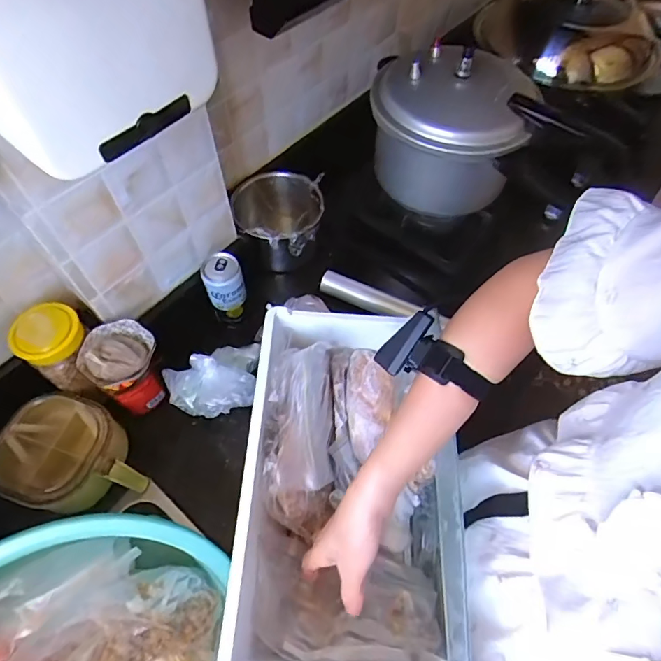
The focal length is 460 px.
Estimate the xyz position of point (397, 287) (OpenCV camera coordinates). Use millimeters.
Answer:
(126, -80, 857)

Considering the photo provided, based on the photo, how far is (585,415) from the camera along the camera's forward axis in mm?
362

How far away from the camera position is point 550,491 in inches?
13.38

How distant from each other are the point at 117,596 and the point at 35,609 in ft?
0.288

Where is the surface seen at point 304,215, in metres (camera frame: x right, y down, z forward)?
(-0.045, -0.203, 0.809)

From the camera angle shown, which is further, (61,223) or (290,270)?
(290,270)

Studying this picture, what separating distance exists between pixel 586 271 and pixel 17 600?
0.647 m

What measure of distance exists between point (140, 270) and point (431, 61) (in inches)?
21.69

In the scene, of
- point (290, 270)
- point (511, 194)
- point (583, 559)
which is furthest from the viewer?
point (290, 270)

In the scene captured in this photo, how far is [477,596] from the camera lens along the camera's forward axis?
0.438 metres

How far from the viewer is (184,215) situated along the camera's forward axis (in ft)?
2.088

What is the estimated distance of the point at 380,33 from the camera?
36.72 inches

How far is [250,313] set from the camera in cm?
87.7

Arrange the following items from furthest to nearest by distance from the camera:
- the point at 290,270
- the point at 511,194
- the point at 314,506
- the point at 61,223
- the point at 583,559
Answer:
the point at 290,270 > the point at 511,194 > the point at 314,506 > the point at 61,223 > the point at 583,559

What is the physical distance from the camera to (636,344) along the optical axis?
326 mm

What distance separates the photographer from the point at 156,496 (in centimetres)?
64.5

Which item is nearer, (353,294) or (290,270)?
(353,294)

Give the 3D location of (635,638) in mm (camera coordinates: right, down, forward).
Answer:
(182, 184, 270)

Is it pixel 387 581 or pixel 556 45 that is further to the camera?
pixel 556 45

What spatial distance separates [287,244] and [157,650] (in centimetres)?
57.9

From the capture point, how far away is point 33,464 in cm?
62.5

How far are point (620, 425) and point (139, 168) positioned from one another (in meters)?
0.534

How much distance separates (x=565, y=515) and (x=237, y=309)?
53.7 centimetres
